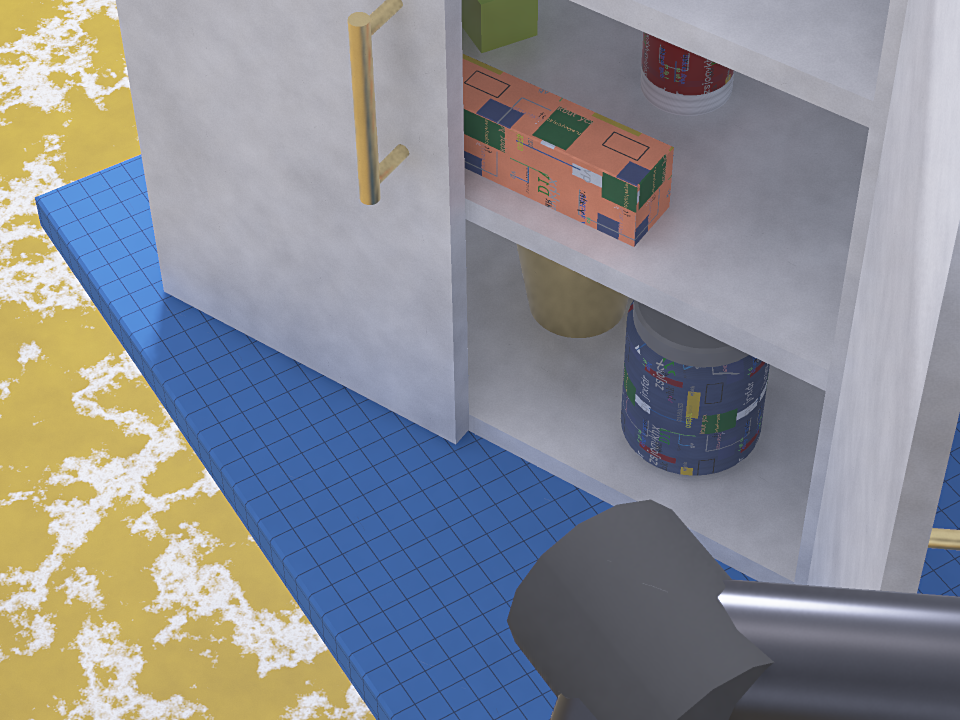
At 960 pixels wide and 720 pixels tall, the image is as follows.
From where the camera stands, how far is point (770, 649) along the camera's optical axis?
67.9cm

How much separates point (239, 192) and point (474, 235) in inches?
7.57

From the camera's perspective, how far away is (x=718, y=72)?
122.1 centimetres

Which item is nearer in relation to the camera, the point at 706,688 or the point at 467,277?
the point at 706,688

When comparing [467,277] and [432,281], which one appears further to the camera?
[467,277]

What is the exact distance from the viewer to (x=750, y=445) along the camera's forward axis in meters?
1.298

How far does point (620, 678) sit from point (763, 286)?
502 mm

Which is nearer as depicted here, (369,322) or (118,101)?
(369,322)

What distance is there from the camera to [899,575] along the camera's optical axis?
0.858 m

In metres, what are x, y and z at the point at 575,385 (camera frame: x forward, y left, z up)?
(1.347, -0.057, -0.015)

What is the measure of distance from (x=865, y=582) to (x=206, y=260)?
0.566 meters

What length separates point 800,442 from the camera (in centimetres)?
131.6

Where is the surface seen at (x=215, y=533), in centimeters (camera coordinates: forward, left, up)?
(216.2, 25.3, -16.6)

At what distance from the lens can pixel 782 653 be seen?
2.223 feet

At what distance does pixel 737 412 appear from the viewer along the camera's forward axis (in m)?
1.260

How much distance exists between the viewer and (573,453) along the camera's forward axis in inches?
51.67

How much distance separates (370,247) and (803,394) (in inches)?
11.04
